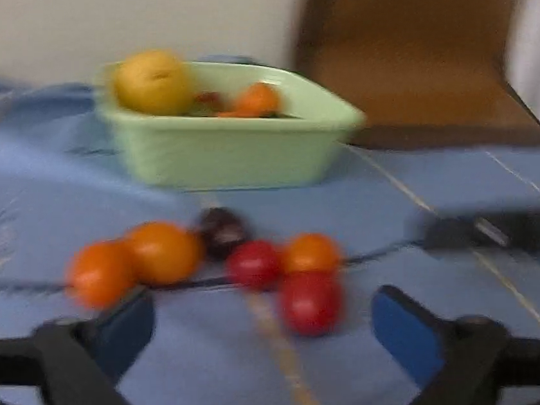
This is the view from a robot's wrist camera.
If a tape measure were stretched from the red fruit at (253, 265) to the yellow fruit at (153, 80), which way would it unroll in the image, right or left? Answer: Left.
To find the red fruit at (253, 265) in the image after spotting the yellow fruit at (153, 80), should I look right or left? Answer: Right.
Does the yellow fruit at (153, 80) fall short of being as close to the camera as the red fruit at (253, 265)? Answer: Yes.
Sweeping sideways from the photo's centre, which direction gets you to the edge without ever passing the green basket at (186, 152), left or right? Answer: Right.
